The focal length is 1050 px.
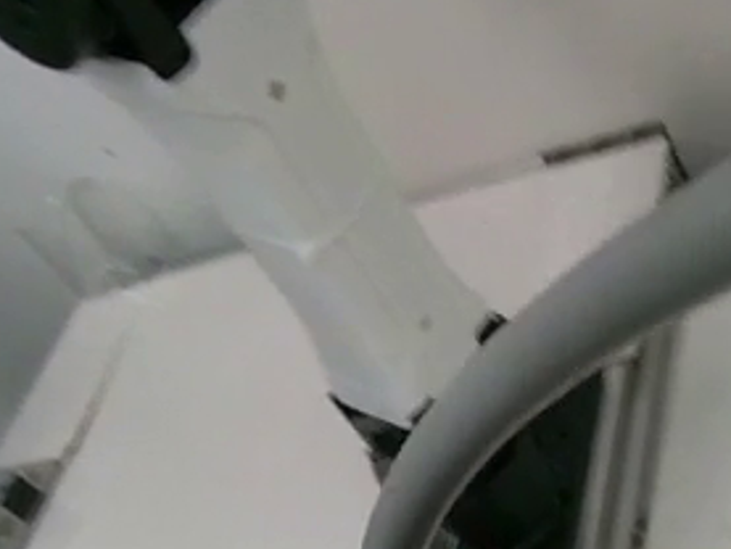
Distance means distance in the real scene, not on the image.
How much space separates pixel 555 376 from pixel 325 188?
0.320 metres

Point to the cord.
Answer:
(655,262)

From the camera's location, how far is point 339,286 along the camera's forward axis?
1.313ft

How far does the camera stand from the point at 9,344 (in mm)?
1250

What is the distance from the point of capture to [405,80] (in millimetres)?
766

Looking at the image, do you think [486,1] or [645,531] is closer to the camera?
[645,531]

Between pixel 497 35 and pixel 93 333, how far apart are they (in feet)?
1.666

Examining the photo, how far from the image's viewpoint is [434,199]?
82.6 cm

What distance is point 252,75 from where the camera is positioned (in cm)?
34.4

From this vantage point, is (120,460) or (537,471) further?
(120,460)

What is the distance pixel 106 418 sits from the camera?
889 millimetres

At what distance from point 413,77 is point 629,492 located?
14.14 inches

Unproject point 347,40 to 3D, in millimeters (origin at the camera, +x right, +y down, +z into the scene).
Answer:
(-11, -160, 754)

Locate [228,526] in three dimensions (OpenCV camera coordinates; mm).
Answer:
(-92, 169, 693)

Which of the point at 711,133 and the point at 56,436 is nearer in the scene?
the point at 711,133

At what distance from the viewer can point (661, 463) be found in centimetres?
52.7

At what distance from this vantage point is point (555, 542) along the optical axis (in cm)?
51.8

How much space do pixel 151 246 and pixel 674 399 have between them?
0.620 metres
